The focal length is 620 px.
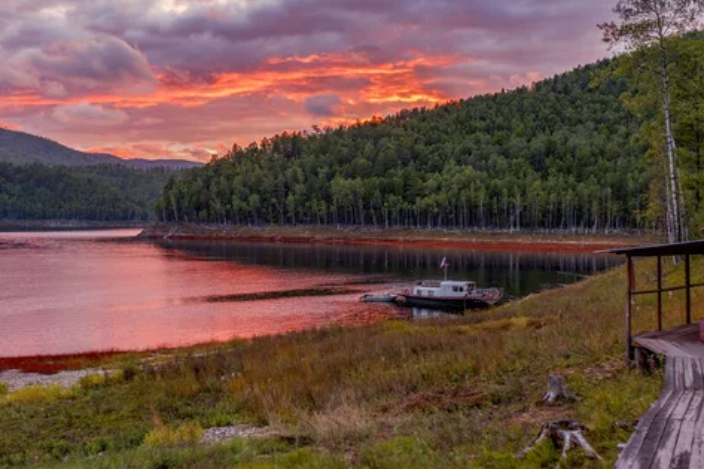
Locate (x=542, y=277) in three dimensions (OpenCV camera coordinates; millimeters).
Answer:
(23700, 5379, 76927)

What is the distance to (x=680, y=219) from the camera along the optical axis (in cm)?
3685

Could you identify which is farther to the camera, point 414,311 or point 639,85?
point 414,311

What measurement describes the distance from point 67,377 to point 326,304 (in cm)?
3057

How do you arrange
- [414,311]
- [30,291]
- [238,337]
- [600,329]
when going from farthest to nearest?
[30,291], [414,311], [238,337], [600,329]

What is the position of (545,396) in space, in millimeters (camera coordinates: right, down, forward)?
(4438, 3724, 14202)

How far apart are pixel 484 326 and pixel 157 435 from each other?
64.8ft

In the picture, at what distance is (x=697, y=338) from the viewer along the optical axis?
1789 centimetres

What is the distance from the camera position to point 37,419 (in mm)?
19731

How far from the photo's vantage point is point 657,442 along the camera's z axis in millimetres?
9686

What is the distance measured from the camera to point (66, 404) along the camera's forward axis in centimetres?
2225

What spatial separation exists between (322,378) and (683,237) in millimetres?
29762

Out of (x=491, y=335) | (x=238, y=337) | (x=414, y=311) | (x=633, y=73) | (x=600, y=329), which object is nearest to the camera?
(x=600, y=329)

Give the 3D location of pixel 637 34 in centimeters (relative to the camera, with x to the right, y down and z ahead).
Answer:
(1524, -1064, 3294)

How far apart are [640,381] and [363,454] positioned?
7572mm

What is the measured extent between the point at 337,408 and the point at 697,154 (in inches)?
1354

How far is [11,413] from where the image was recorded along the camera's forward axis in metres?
20.7

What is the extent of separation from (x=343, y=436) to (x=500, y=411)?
373 centimetres

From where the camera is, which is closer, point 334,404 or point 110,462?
point 110,462

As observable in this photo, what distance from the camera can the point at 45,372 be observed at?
31799 mm

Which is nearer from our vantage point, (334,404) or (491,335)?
(334,404)

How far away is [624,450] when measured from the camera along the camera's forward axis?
9.38 metres

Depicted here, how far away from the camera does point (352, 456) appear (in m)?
11.4
